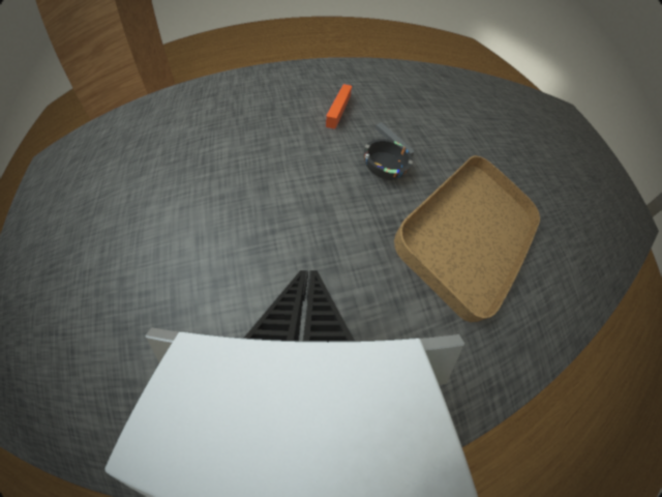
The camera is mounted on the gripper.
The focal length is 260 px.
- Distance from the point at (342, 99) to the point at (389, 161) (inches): 4.6
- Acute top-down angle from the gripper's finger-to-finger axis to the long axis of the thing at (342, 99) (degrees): 75
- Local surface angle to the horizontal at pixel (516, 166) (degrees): 0
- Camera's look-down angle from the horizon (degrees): 64
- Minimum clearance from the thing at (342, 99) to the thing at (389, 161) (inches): 2.2
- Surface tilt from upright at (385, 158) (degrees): 89
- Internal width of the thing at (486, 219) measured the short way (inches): 4.6
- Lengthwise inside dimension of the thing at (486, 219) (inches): 7.4
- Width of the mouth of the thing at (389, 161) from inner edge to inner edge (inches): 1.8
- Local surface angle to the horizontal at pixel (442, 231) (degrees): 0
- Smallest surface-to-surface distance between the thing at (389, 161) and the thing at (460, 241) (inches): 1.4
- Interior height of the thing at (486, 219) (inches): 0.7
